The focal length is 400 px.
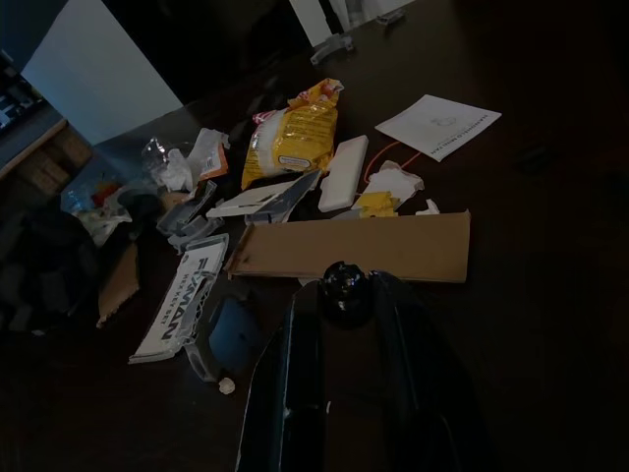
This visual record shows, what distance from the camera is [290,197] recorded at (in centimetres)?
32.2

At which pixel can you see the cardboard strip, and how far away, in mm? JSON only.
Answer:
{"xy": [359, 245], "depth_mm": 240}

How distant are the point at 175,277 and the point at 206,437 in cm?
17.4

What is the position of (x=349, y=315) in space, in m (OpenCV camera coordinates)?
(0.009, 0.022, 0.104)

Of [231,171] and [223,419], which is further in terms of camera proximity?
[231,171]

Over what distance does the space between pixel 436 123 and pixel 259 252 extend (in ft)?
0.582

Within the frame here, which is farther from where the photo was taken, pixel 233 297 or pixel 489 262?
pixel 233 297

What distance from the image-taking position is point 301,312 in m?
0.089

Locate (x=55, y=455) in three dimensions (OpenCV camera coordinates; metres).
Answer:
(-0.164, 0.142, 0.251)

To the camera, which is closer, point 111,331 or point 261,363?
point 261,363

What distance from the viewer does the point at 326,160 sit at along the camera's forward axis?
13.69 inches

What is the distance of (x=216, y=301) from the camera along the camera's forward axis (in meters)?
0.259

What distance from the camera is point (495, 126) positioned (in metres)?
0.283

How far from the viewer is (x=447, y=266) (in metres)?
0.199

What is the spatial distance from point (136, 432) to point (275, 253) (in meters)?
0.135

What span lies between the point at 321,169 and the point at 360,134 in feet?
0.195

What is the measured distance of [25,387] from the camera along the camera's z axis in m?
0.338

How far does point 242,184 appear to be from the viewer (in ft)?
1.287
